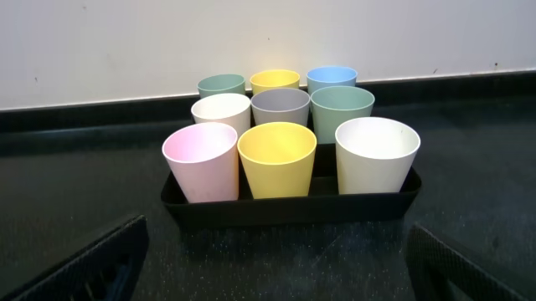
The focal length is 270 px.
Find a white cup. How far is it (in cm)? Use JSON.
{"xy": [378, 143], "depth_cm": 32.9}
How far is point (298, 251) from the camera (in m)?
0.29
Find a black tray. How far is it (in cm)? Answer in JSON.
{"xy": [322, 207], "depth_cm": 29.9}
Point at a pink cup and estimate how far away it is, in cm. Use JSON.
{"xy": [211, 182], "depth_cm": 29.1}
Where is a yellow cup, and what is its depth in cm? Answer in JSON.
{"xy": [278, 143], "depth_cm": 34.8}
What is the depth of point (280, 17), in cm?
50.0
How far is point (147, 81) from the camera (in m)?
0.57
